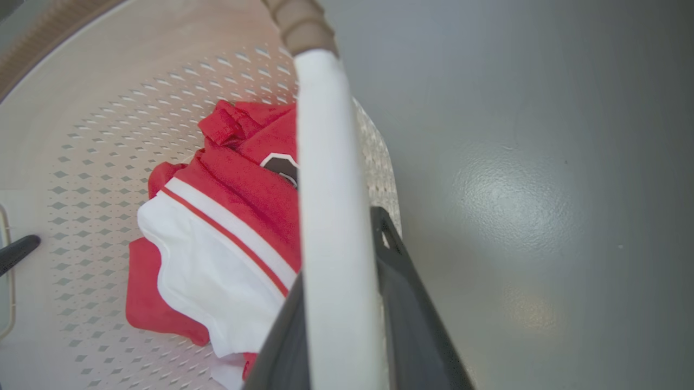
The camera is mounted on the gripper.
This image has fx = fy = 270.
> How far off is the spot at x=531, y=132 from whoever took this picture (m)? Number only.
0.168
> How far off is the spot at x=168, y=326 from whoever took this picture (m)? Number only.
0.185
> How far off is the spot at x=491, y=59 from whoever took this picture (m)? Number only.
0.177
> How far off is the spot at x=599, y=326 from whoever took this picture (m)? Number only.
0.160
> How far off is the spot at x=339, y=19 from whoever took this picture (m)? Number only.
0.222
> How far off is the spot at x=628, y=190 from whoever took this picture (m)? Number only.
0.151
